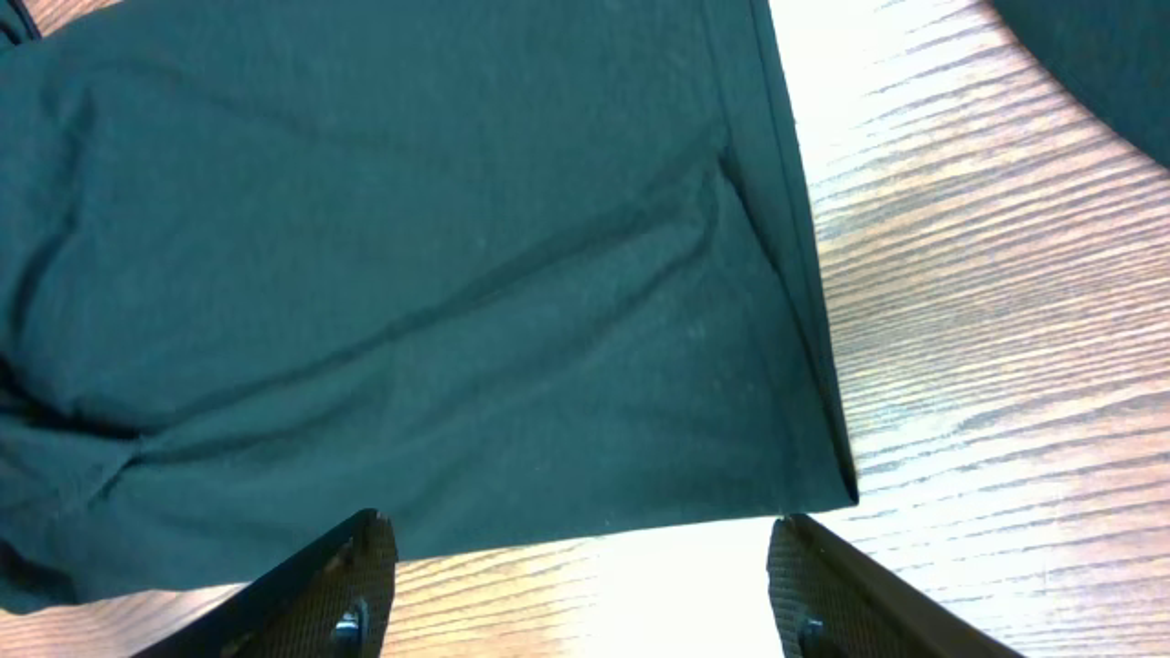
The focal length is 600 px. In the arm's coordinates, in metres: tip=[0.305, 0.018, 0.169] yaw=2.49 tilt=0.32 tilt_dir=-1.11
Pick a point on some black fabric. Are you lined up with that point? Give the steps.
Black fabric: pixel (412, 282)
Where the gripper would land: (697, 295)
Error right in the picture ~ -0.143 m
Error up in the picture ~ -0.005 m (measured in the arm's xy plane; from this camera angle, the point appears above the landing spot)
Picture right, in the arm's axes = (cos(yaw), sin(yaw)) = (cos(2.49), sin(2.49)) = (-0.795, 0.606)
Picture up, in the arm's axes = (-sin(yaw), cos(yaw)) = (-0.606, -0.795)
Move = error right * picture right + error up * picture up = -0.143 * (-0.795, 0.606) + (-0.005) * (-0.606, -0.795) = (0.117, -0.083) m
Goal = tip + move = (0.305, 0.018) + (0.117, -0.083) = (0.422, -0.065) m
Distance to move = sqrt(0.117**2 + (-0.083)**2) = 0.143 m
Lined up (within 0.02 m)? 0.143 >= 0.02, so no
